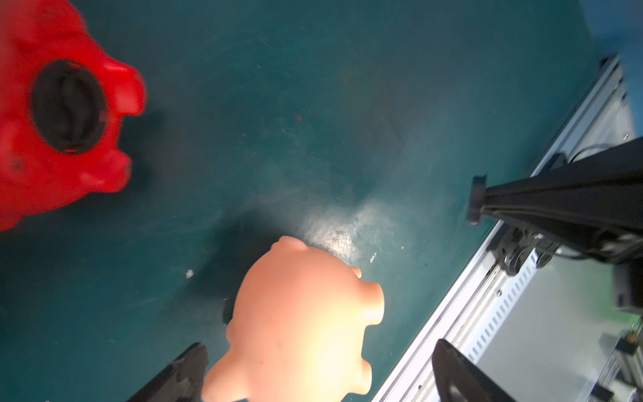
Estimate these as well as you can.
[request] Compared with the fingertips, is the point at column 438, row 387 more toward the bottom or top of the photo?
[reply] bottom
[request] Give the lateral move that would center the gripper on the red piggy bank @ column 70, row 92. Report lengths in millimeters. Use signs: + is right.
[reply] -123
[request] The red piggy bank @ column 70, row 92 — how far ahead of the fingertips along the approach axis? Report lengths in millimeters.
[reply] 61
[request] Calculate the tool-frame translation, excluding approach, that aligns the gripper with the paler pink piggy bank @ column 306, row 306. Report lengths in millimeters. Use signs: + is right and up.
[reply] [-7, -24]
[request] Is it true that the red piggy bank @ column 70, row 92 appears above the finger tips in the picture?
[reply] yes
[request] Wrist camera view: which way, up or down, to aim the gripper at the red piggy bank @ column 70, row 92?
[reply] up
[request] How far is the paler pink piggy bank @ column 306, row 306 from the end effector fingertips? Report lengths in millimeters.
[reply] 43
